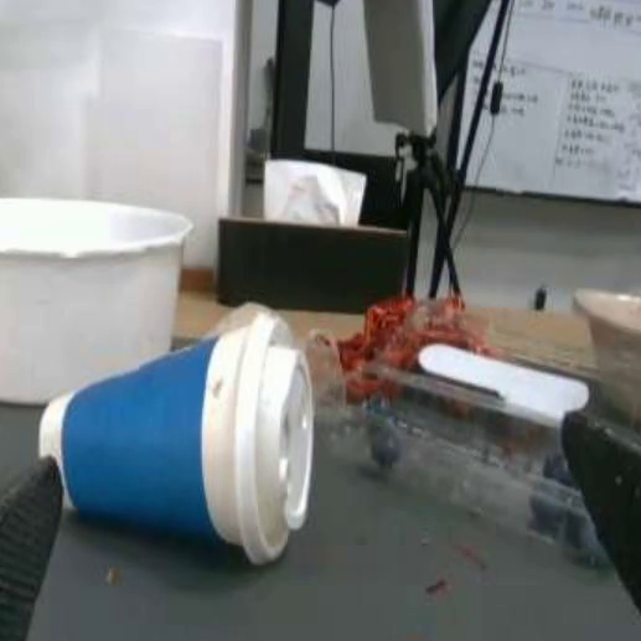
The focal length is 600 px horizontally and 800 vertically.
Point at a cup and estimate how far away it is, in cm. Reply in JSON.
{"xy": [190, 444], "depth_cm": 25.5}
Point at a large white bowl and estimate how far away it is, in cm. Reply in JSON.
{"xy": [45, 295], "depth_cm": 39.8}
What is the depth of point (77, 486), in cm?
29.1
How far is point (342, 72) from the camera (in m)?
2.505
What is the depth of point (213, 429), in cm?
25.0
